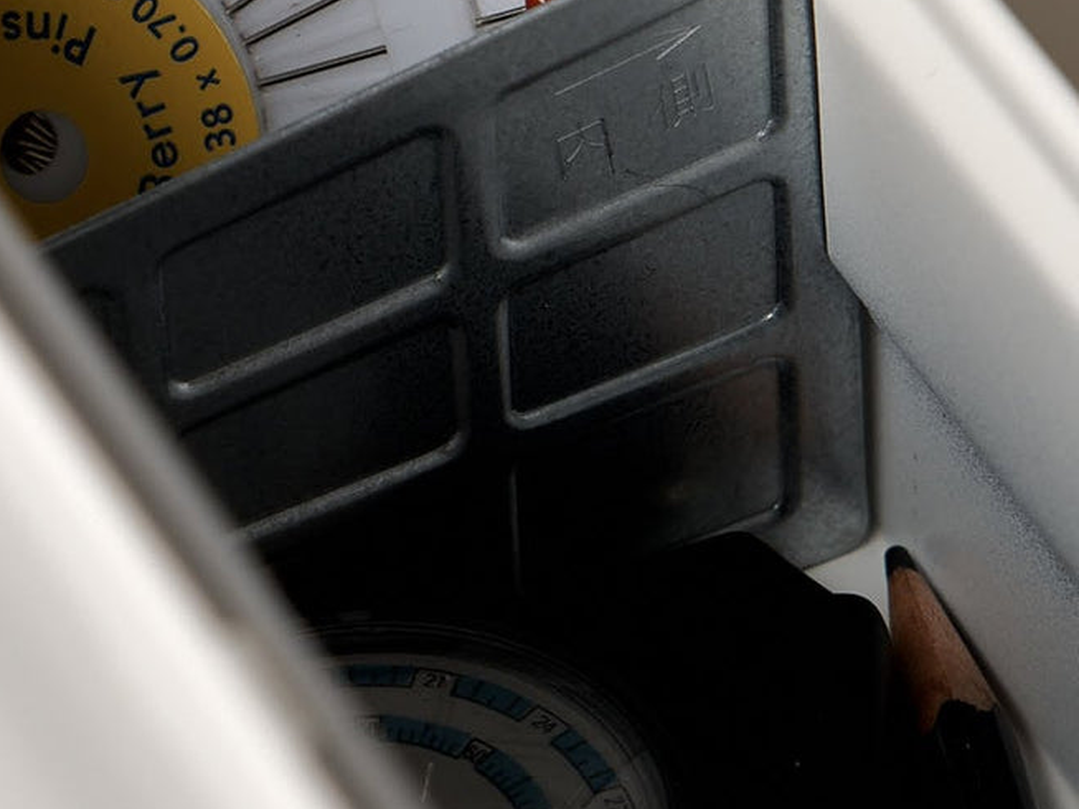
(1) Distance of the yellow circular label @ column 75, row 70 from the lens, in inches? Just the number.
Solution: 17.3
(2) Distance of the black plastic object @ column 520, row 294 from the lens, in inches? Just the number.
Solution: 16.5
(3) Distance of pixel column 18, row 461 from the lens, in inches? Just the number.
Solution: 12.0
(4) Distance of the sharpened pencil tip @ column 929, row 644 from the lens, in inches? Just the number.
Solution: 16.6
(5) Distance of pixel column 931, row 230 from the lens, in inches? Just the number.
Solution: 15.9
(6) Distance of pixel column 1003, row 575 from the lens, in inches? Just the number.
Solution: 16.5
